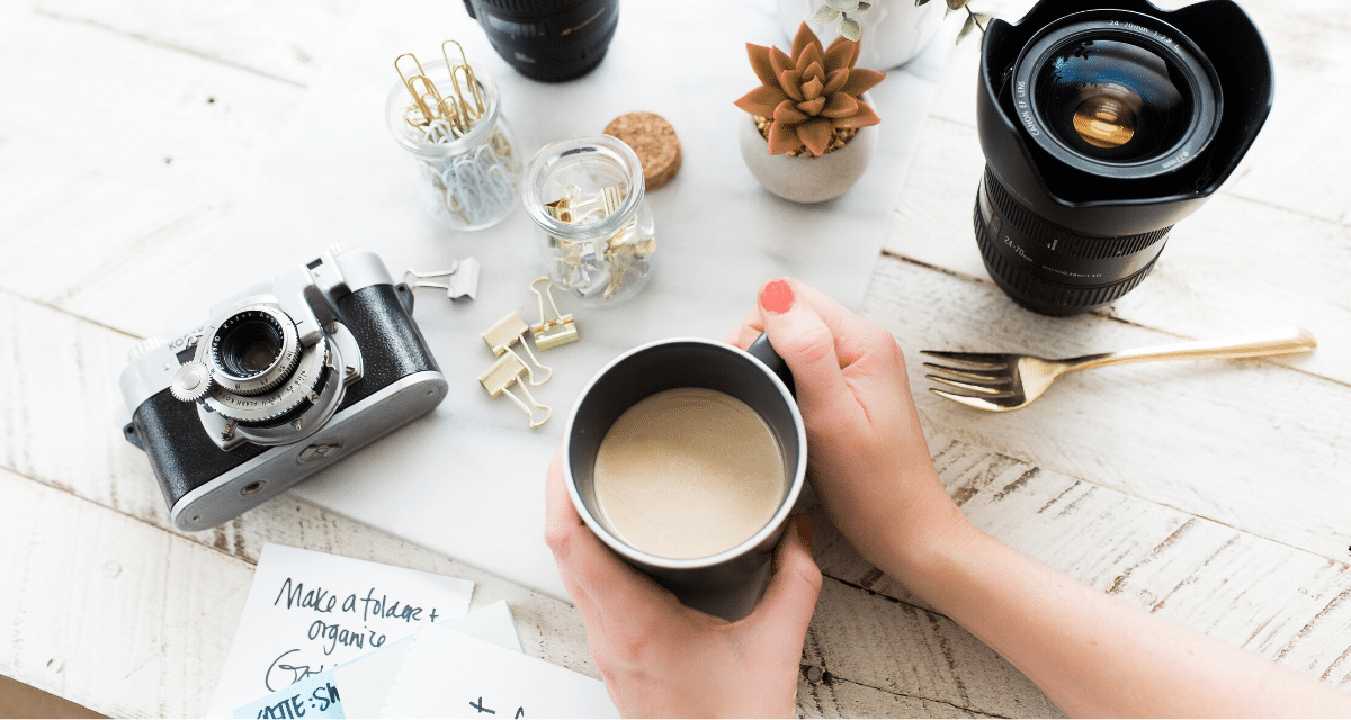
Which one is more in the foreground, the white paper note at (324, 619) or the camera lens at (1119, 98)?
the camera lens

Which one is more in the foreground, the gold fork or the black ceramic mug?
the black ceramic mug

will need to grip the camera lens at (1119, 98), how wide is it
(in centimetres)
8.2 cm

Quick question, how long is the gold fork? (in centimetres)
17.9 cm

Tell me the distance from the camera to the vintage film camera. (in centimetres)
39.7 cm

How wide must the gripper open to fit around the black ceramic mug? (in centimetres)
8.7 cm

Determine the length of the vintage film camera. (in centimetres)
13.2 cm

